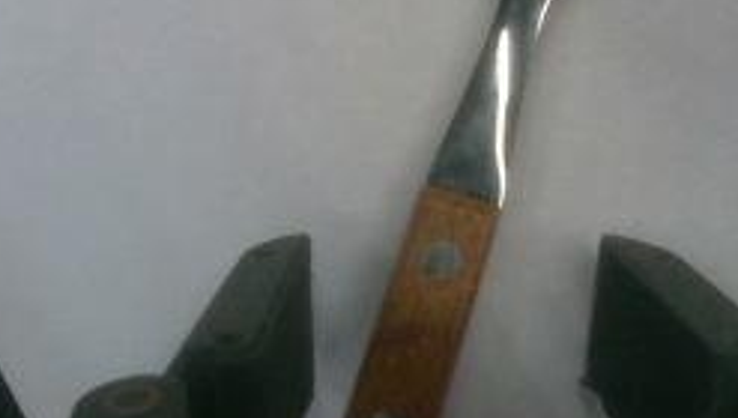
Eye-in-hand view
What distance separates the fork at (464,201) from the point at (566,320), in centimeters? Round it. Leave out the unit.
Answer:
3
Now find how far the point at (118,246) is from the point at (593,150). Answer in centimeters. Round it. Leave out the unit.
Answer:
9
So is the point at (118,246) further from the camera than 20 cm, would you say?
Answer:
no
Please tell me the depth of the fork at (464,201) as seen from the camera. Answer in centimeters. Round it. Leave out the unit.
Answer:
10
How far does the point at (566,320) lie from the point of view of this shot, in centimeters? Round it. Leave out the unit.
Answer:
11
